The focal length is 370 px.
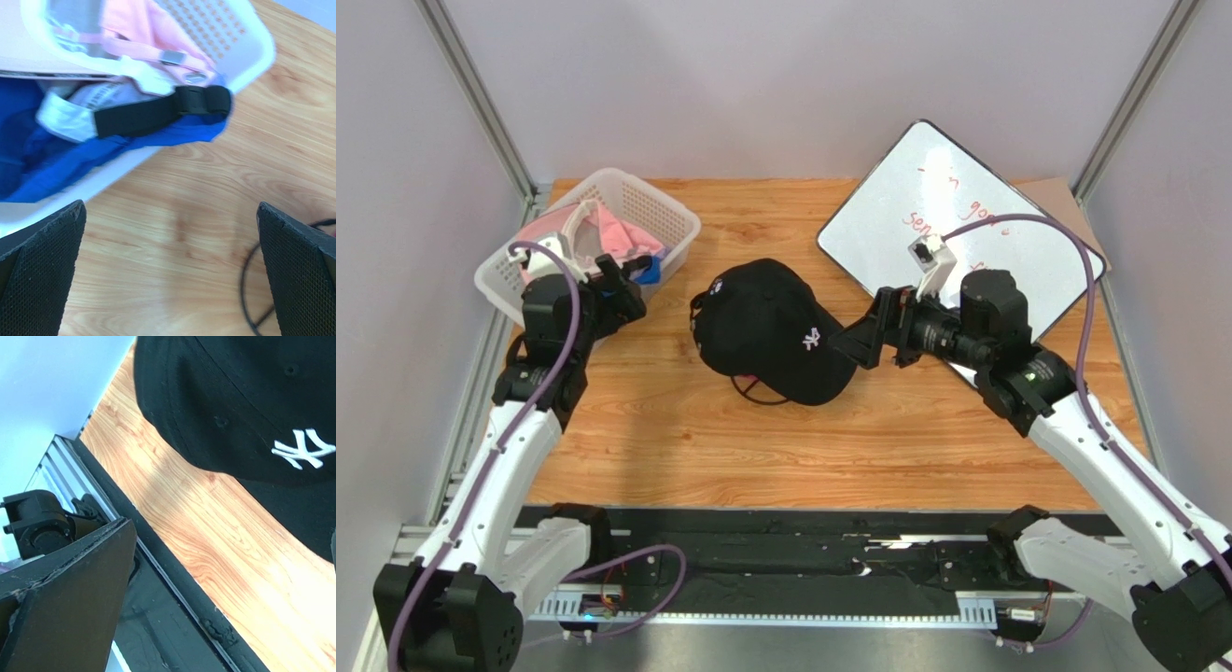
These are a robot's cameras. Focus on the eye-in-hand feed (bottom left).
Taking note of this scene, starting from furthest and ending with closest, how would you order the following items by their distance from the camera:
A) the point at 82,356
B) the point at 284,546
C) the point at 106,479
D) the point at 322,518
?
the point at 82,356, the point at 106,479, the point at 284,546, the point at 322,518

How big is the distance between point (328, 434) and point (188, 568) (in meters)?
0.321

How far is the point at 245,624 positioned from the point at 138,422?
0.378m

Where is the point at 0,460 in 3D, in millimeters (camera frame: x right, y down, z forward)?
(-332, -89, 817)

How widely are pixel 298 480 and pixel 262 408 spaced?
68 millimetres

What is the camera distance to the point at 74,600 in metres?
0.104

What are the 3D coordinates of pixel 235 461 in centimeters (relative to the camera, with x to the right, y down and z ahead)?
(4.5, -2.8, 24.4)

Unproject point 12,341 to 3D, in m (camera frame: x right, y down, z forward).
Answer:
(-0.262, -0.279, 0.676)

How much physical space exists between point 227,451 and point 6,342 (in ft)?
1.925

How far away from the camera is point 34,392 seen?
2.463 feet

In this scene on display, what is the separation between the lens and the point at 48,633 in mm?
92

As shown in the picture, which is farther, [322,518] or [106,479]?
[106,479]

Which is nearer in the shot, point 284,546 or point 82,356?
point 284,546

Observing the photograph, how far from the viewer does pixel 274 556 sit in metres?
0.407

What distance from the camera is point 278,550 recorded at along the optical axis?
405mm

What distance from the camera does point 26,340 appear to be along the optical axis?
2.241 ft

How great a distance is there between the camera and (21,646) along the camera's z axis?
8.2 cm

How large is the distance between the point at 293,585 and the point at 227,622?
0.101 m

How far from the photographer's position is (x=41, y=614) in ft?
0.290

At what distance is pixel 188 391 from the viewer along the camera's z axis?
214 mm

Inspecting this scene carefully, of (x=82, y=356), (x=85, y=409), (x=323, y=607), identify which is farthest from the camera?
(x=85, y=409)

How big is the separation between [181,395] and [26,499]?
0.385 metres

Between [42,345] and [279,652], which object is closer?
[279,652]
